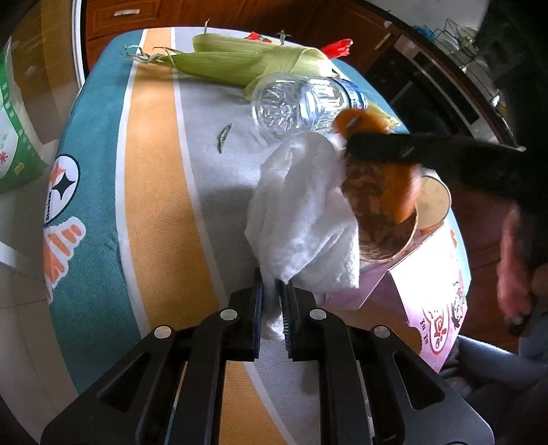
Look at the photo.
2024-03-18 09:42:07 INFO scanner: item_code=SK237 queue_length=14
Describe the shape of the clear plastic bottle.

The clear plastic bottle is roughly cylindrical.

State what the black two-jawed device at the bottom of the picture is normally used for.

Gripping and picking up objects

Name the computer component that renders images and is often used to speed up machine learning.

The graphics processing unit (GPU)

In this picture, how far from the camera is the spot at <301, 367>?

Approximately 114 mm

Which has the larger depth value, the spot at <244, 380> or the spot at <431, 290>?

The spot at <431, 290>

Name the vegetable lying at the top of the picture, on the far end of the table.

An ear of corn in its husk

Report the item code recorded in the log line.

The item code recorded in the log line is SK237.

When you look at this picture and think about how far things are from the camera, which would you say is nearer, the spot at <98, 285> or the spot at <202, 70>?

The spot at <98, 285>

